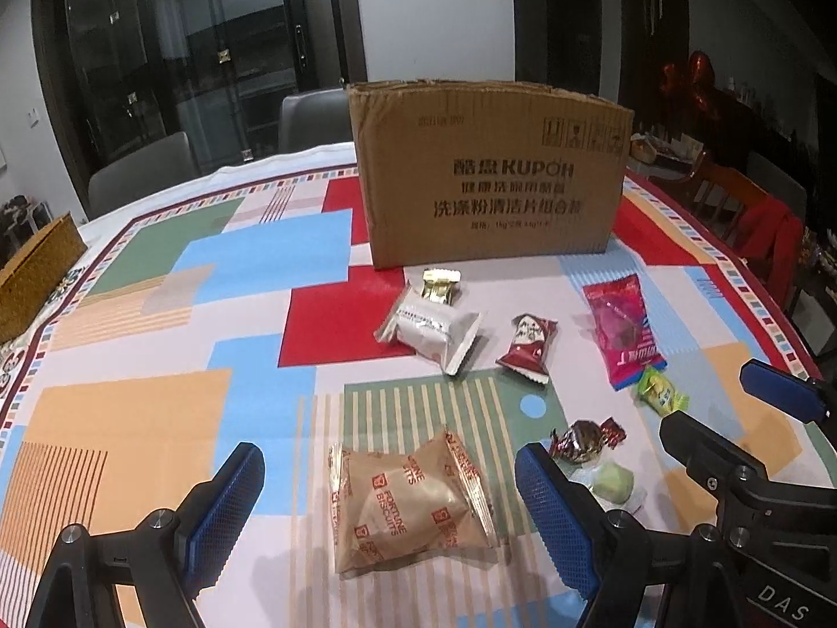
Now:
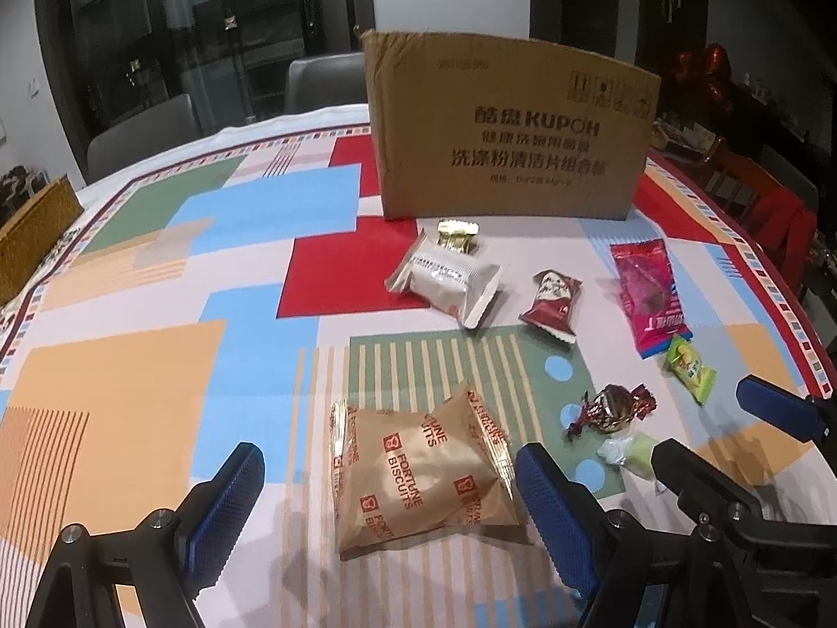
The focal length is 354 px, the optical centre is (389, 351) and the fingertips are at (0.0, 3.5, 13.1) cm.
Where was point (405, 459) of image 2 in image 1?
[390, 494]
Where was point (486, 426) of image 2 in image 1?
[461, 464]
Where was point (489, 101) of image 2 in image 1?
[467, 154]
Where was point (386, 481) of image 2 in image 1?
[375, 513]
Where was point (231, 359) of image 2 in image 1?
[238, 405]
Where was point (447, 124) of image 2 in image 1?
[428, 178]
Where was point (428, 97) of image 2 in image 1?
[409, 155]
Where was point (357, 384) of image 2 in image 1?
[351, 427]
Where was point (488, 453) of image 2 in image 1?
[462, 487]
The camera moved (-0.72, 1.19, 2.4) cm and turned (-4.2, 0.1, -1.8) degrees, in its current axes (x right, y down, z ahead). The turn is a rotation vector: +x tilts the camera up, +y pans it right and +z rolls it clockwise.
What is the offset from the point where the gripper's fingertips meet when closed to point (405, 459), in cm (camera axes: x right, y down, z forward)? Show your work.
Same point in image 1: (390, 494)
Lens distortion: small
Corrected for the turn = (390, 494) rotated by (4.2, -0.1, 1.8) degrees = (385, 465)
Parallax in x = 385 − 405 = -20 px
Pixels from centre = 385 − 389 = -4 px
Depth = (focal length × move right − pixels from centre × move ahead) ÷ parallax = (354 × (-0.72) − (-4) × 2.4) ÷ (-20) = (-254.88 − (-9.6)) ÷ (-20) = -245.28 ÷ (-20) = 12.3 cm
Right of the camera = (x − centre x) × depth ÷ focal length = (405 − 389) × 12.3 ÷ 354 = 0.6 cm
Down from the camera = (y − centre y) × depth ÷ focal length = (459 − 351) × 12.3 ÷ 354 = 3.8 cm
Offset = (right, down, depth) − fingertips = (0.6, 3.8, 12.3) − (0.0, 3.5, 13.1) = (0.6, 0.3, -0.8) cm
Between the fingers? yes
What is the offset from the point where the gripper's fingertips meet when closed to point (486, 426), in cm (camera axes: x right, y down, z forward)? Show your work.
Same point in image 1: (461, 464)
Lens distortion: small
Corrected for the turn = (461, 464) rotated by (4.2, -0.1, 1.8) degrees = (456, 438)
Parallax in x = 456 − 486 = -30 px
Pixels from centre = 456 − 389 = 67 px
Depth = (focal length × move right − pixels from centre × move ahead) ÷ parallax = (354 × (-0.72) − 67 × 2.4) ÷ (-30) = (-254.88 − 160.8) ÷ (-30) = -415.68 ÷ (-30) = 13.9 cm
Right of the camera ≈ 4.0 cm
Down from the camera ≈ 3.1 cm
Offset = (right, down, depth) − fingertips = (4.0, 3.1, 13.9) − (0.0, 3.5, 13.1) = (4.0, -0.4, 0.8) cm
Between the fingers? maybe
